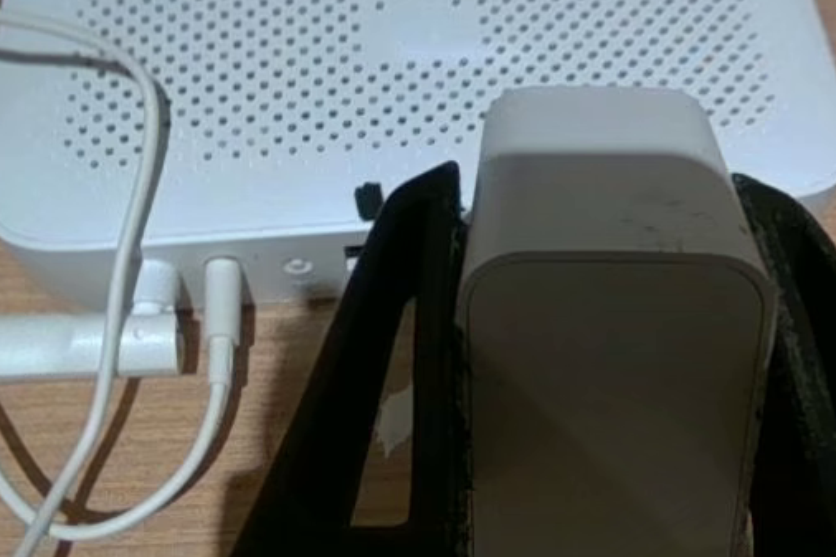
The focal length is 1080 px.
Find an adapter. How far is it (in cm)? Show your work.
Location: (613, 389)
Opposite edges: (465, 398), (764, 398)
Apparent size = 764 - 465 = 299 px
Physical size: about 2.6 cm
Distance = focal length * physical size / apparent size = 1080 * 2.6 / 299 = 9.4 cm
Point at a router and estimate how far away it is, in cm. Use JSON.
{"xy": [418, 27], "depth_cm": 24.0}
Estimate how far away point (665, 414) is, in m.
0.094
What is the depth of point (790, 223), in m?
0.105
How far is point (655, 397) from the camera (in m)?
0.093
